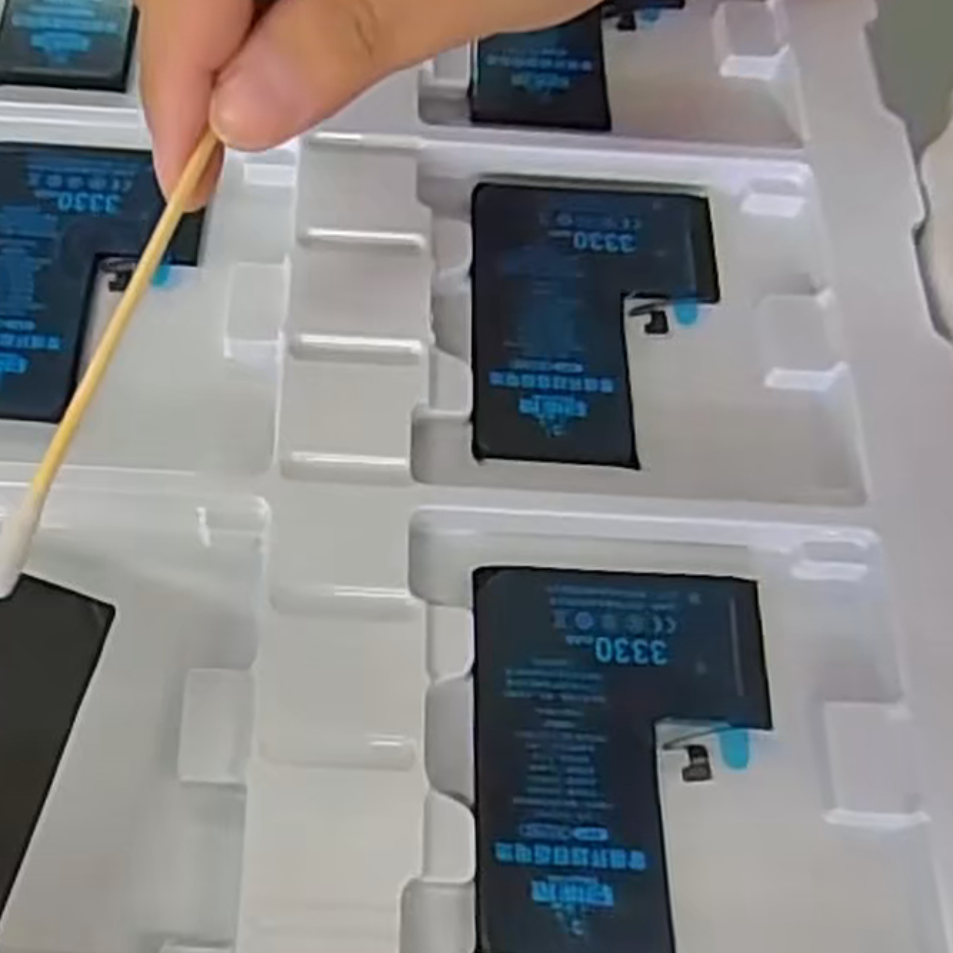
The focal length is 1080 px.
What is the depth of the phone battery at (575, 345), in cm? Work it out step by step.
Edges: (593, 185), (593, 466)
Physical size ≈ 6.8 cm
Size in pixels = 466 - 185 = 281 px
Distance from the camera = focal length * physical size / size in pixels = 1080 * 6.8 / 281 = 26.1 cm
